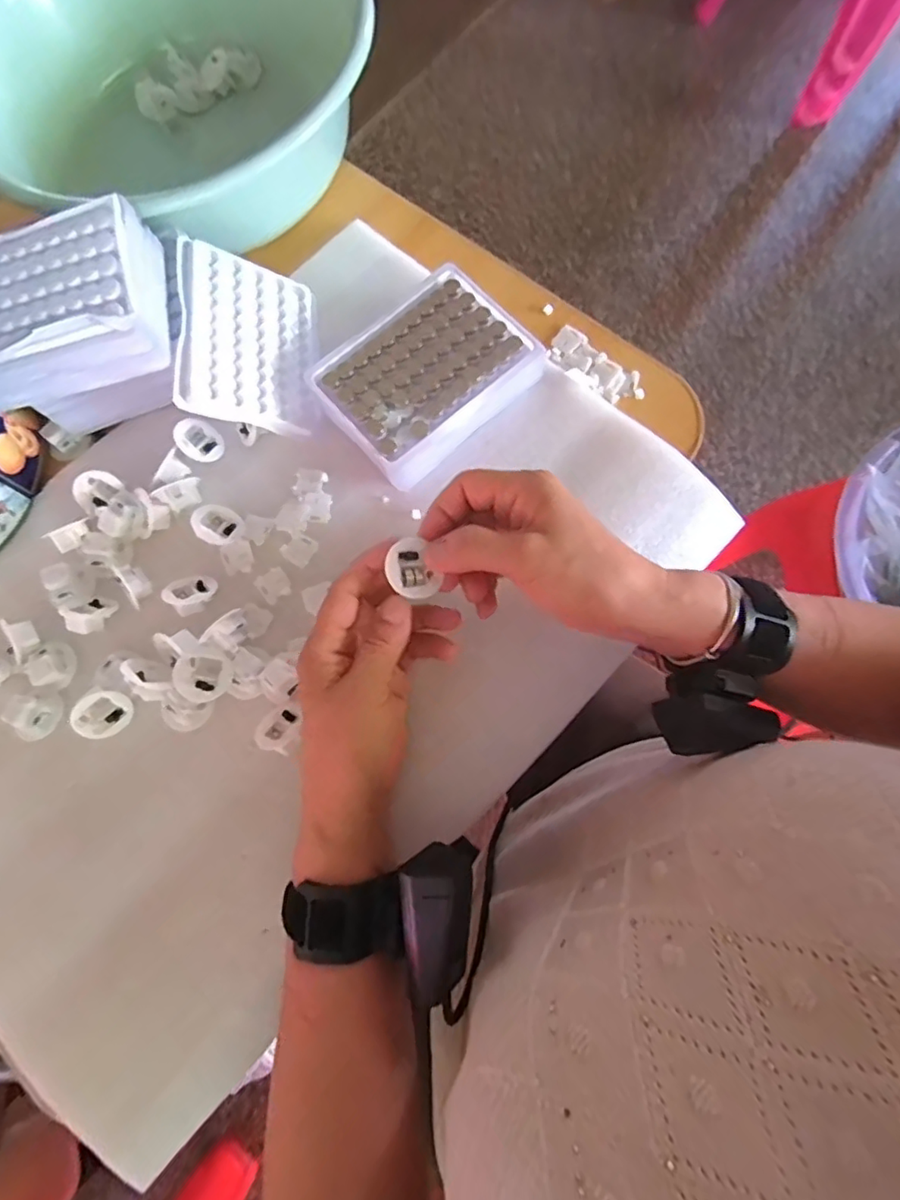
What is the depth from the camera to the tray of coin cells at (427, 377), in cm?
38.2
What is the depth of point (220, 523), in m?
0.379
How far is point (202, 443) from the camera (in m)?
0.396
